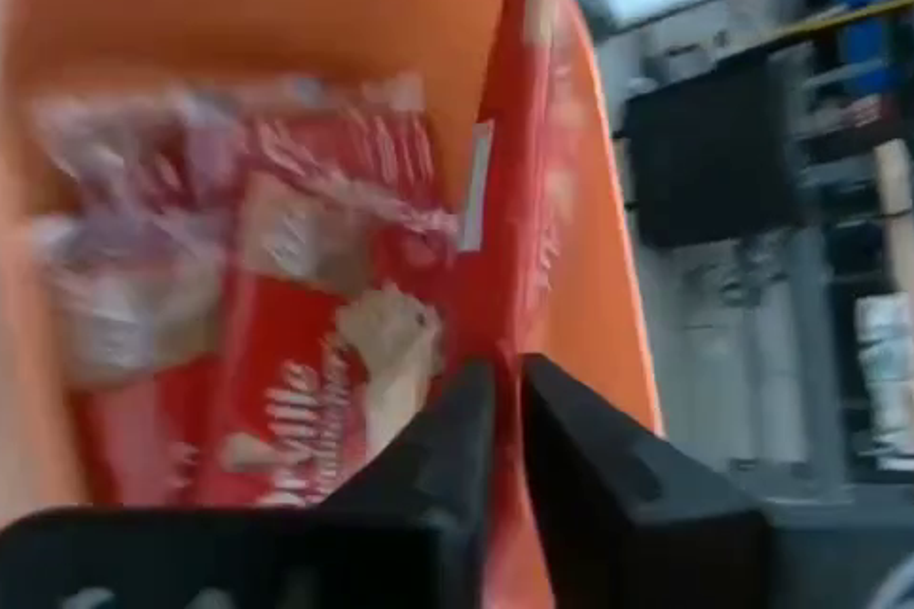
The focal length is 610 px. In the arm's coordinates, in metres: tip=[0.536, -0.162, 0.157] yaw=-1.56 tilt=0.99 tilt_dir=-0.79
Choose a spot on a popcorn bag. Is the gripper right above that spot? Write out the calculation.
Popcorn bag: at (518, 192)
Where the gripper would land: (141, 403)
Gap right in the picture ≈ -0.008 m (as if seen from straight overhead; perspective puts the point's pixel right of the landing spot)
Gap up in the picture ≈ 0.031 m
Picture right, in the arm's axes = (cos(yaw), sin(yaw)) = (cos(-1.56), sin(-1.56)) = (0.011, -1.000)
Picture up, in the arm's axes = (-sin(yaw), cos(yaw)) = (1.000, 0.011)
Move = gap right × picture right + gap up × picture up = -0.008 × (0.011, -1.000) + 0.031 × (1.000, 0.011) = (0.031, 0.008) m
New position = tip + move = (0.536, -0.162) + (0.031, 0.008) = (0.567, -0.154) m
Distance to move = √(0.031² + 0.008²) = 0.032 m
Lined up (within 0.02 m)? 0.032 ≥ 0.02, so no
